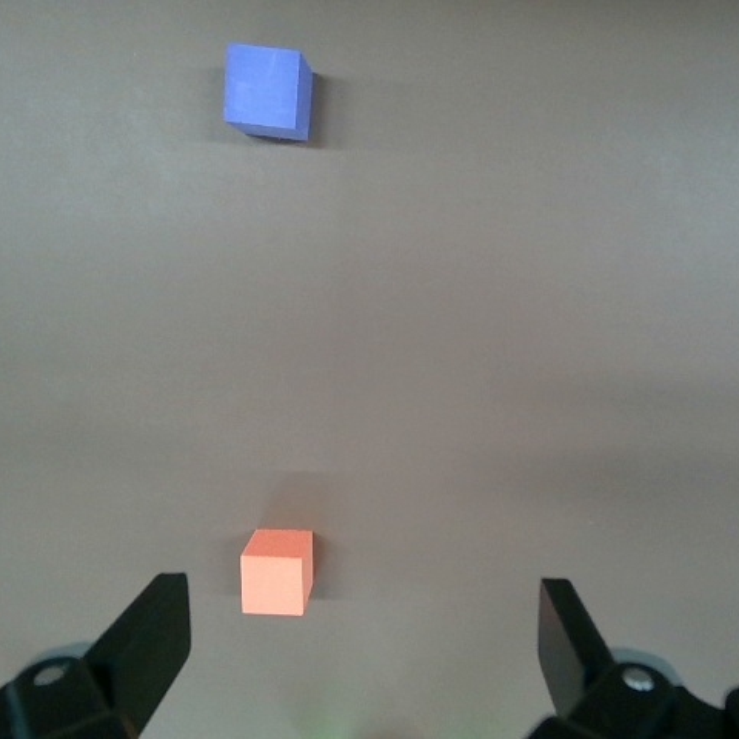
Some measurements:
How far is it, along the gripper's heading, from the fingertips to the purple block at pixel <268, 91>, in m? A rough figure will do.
0.35

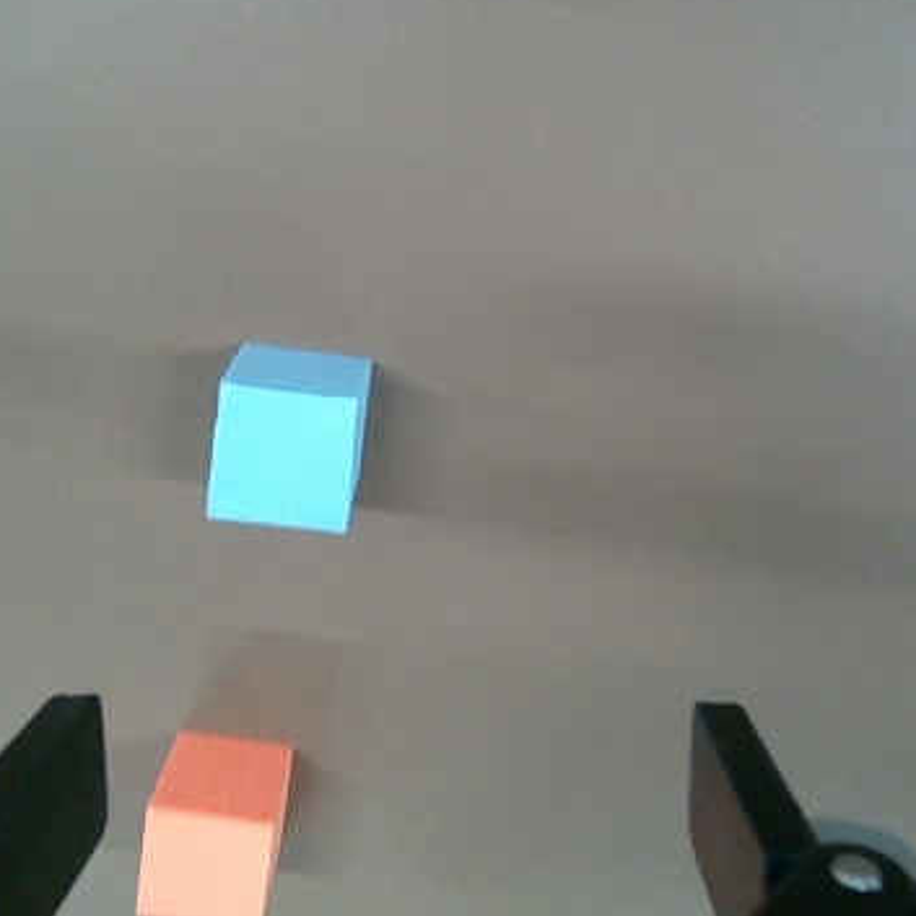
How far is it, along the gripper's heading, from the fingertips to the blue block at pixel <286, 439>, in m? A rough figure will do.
0.25

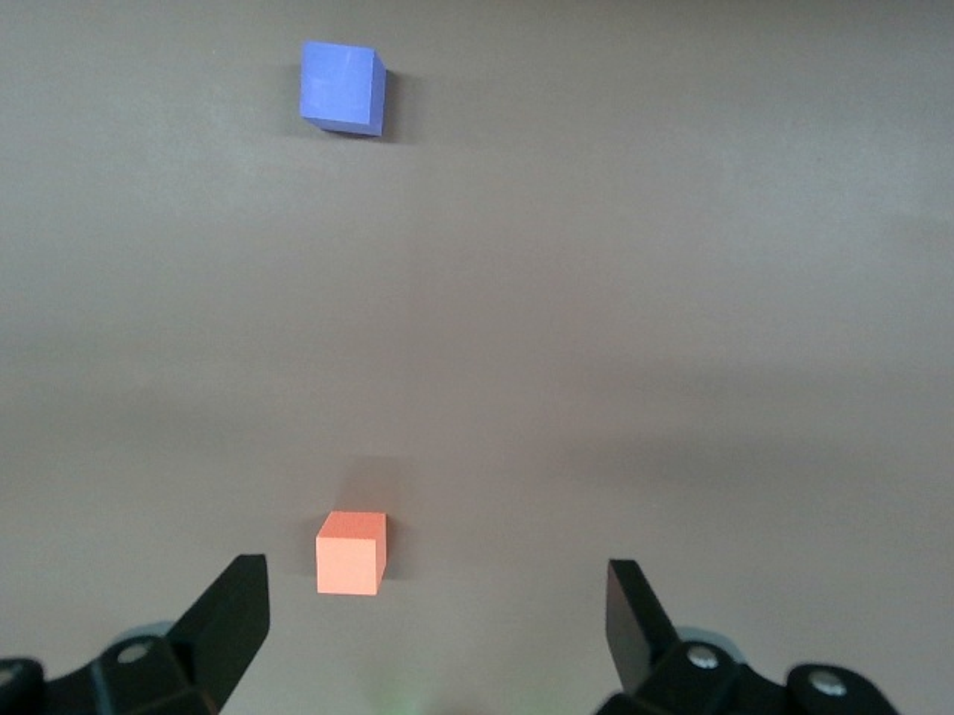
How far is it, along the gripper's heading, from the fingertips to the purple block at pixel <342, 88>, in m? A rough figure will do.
0.35

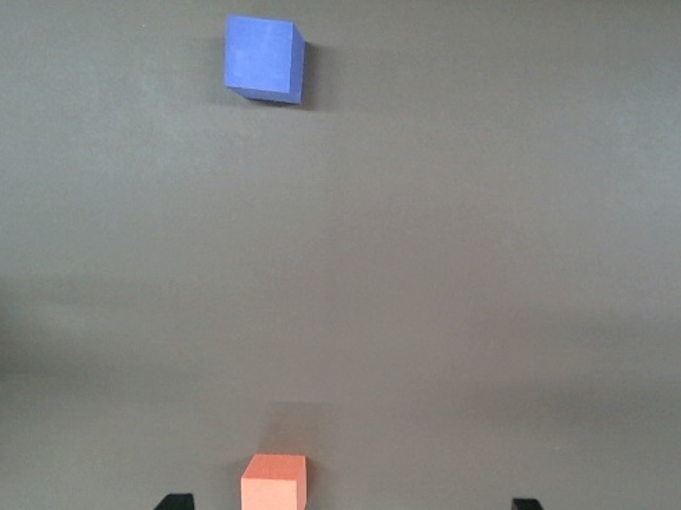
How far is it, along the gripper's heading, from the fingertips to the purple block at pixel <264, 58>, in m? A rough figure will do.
0.35

